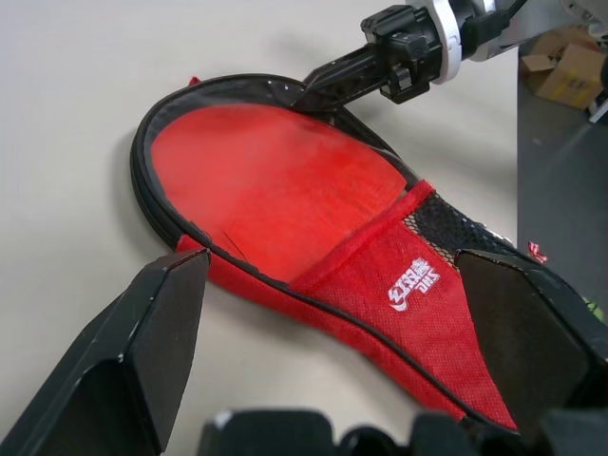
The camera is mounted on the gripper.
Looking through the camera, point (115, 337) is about 60mm away.
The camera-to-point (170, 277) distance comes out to 75mm.
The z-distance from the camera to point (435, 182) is 288mm.
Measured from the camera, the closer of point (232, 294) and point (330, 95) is point (232, 294).
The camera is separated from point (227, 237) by 197mm.
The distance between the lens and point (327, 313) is 182mm.
